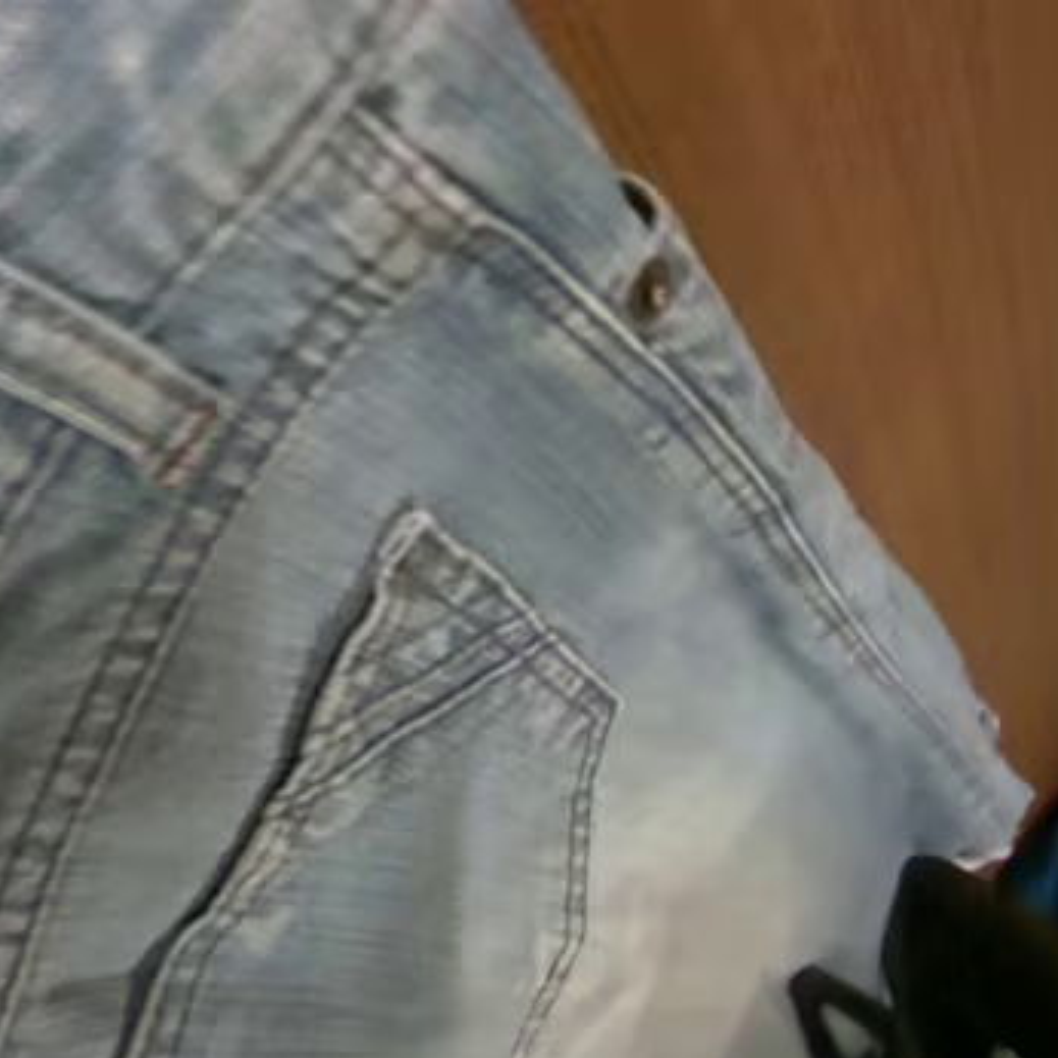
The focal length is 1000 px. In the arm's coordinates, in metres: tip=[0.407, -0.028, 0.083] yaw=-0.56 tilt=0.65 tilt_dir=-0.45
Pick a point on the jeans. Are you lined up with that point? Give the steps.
Jeans: pixel (145, 509)
Going straight down, the gripper lands at: (75, 586)
Error right in the picture ~ 0.013 m
Error up in the picture ~ 0.011 m
Picture right, in the arm's axes = (cos(yaw), sin(yaw)) = (cos(-0.56), sin(-0.56)) = (0.847, -0.531)
Picture up, in the arm's axes = (-sin(yaw), cos(yaw)) = (0.531, 0.847)
Move = error right * picture right + error up * picture up = 0.013 * (0.847, -0.531) + 0.011 * (0.531, 0.847) = (0.017, 0.002) m
Target = tip + move = (0.407, -0.028) + (0.017, 0.002) = (0.424, -0.026) m
Distance to move = sqrt(0.017**2 + 0.002**2) = 0.017 m
Lined up (within 0.02 m)? 0.017 < 0.02, so yes
